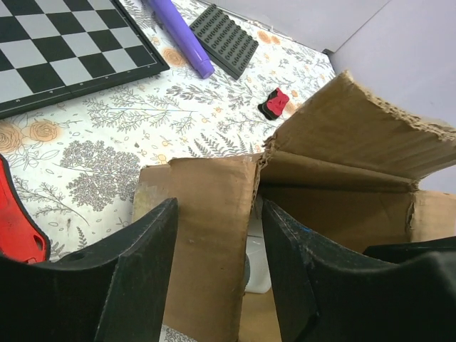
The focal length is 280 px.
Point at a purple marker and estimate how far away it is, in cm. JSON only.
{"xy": [179, 32], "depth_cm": 47.1}
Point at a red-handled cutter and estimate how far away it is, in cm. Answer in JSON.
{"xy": [24, 244], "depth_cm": 24.8}
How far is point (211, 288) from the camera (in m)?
0.141
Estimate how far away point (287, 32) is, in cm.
75.0
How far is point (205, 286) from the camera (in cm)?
14.3
